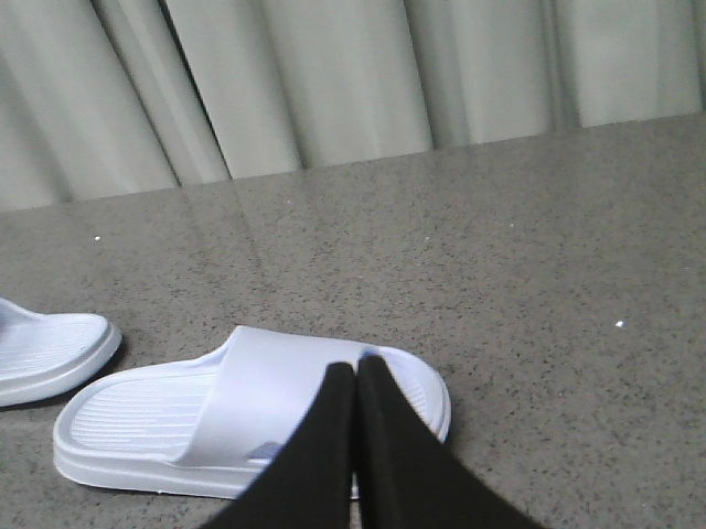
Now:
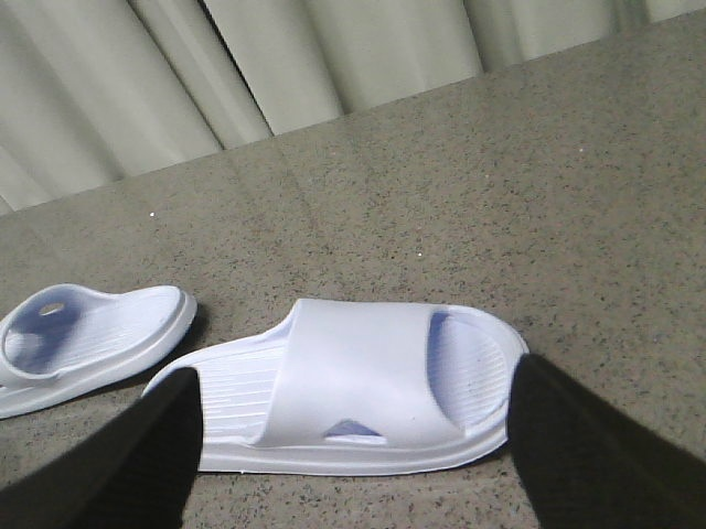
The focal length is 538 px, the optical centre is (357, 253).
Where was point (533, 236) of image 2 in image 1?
[463, 294]
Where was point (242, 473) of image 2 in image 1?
[159, 493]
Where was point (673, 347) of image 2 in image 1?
[574, 402]
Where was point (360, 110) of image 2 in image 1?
[317, 167]
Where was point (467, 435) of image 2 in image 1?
hidden
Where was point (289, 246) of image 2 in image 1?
[234, 282]
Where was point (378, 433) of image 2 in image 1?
hidden
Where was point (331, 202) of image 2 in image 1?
[280, 245]
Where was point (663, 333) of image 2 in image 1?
[567, 388]
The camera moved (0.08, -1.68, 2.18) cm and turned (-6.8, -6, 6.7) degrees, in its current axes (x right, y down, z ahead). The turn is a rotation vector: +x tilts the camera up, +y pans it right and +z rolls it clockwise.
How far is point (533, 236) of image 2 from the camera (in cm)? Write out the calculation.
Same point in image 1: (463, 294)
Lens distortion: small
With the camera's turn undone = (463, 294) rotated by (6.8, 6, -6.7) degrees = (523, 214)
Shift in y = 214 − 236 = -22 px
Pixels from centre = 214 − 253 = -39 px
Depth = (focal length × move down − pixels from centre × move ahead) / shift = (538 × (-1.68) − (-39) × 2.18) / (-22) = (-903.84 − (-85.02)) / (-22) = -818.82 / (-22) = 37.2 cm
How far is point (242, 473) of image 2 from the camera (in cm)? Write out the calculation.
Same point in image 1: (159, 493)
Lens distortion: small
With the camera's turn undone = (159, 493) rotated by (6.8, 6, -6.7) degrees = (251, 431)
Shift in y = 431 − 473 = -42 px
Pixels from centre = 431 − 253 = 178 px
Depth = (focal length × move down − pixels from centre × move ahead) / shift = (538 × (-1.68) − 178 × 2.18) / (-42) = (-903.84 − 388.04) / (-42) = -1291.88 / (-42) = 30.8 cm
